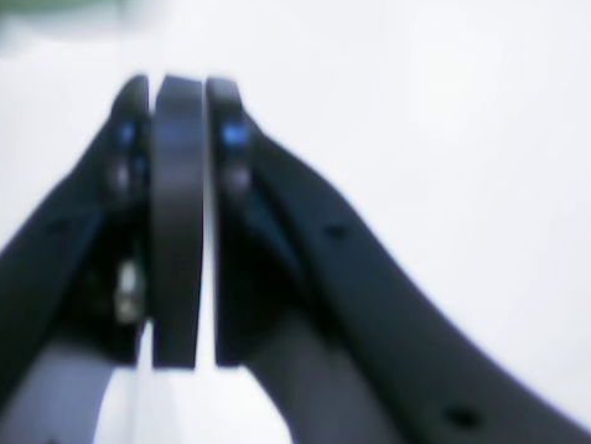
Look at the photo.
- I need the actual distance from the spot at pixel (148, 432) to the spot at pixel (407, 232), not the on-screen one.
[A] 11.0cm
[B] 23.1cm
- A
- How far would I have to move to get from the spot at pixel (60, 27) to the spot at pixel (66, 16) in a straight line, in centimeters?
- 0.4cm.
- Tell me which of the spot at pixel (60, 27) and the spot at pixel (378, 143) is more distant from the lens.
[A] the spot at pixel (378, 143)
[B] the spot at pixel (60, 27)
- A
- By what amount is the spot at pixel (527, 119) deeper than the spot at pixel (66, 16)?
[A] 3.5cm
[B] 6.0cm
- B
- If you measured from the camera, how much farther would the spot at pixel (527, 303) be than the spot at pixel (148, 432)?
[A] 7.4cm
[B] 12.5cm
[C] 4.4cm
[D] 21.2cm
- C
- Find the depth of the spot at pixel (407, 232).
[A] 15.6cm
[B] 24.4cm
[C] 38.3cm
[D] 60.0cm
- B
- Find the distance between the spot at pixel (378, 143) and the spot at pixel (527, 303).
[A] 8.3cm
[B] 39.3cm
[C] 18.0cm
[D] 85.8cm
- A
